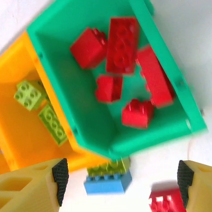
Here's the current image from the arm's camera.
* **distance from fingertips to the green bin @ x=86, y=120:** 0.109 metres
